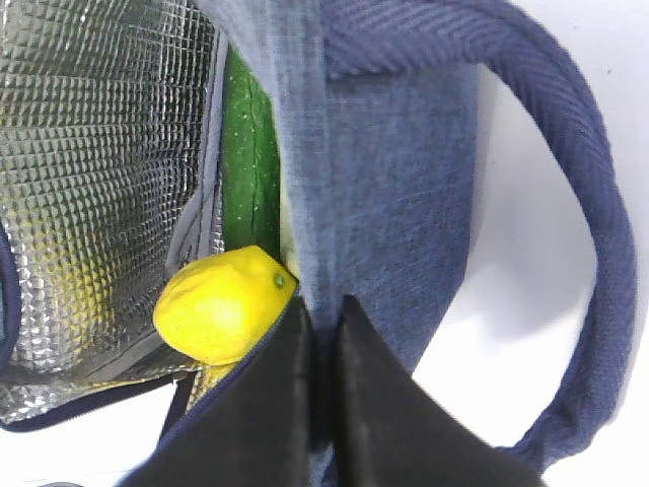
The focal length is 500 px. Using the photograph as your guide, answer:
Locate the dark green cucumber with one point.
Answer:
(250, 162)

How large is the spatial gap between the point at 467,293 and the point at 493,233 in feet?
0.099

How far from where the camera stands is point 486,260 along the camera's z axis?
207 millimetres

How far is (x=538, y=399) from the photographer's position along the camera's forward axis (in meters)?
0.180

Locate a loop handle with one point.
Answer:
(601, 253)

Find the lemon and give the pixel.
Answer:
(223, 304)

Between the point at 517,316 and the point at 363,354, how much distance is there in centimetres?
12.1

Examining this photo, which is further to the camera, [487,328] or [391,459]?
[487,328]

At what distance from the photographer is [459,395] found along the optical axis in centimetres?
21.6

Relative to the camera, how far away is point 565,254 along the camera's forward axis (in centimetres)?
17.2

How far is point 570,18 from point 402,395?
15.7cm

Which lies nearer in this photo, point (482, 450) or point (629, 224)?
point (482, 450)

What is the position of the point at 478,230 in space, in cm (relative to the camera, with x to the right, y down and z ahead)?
(6.4, 0.2, 21.1)

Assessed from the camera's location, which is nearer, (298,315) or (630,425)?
(298,315)

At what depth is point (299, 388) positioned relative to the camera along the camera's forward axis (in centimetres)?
8.4

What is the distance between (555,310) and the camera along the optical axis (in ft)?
0.574

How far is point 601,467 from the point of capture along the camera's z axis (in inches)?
6.12

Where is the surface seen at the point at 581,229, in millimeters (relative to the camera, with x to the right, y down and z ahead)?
(84, 1, 166)

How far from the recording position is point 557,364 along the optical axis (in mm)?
173
